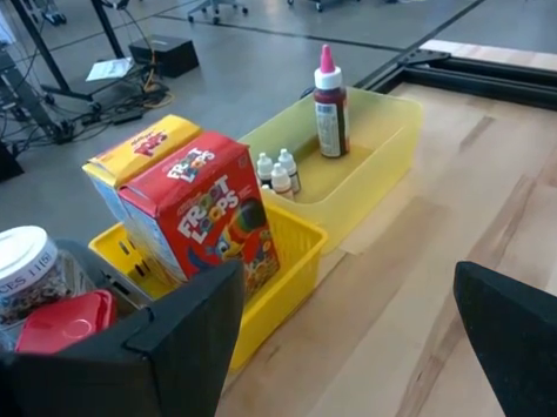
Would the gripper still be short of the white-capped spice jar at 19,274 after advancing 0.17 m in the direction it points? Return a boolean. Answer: false
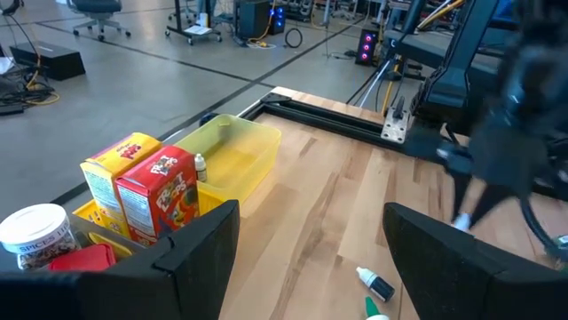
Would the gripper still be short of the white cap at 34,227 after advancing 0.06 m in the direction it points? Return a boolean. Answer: true
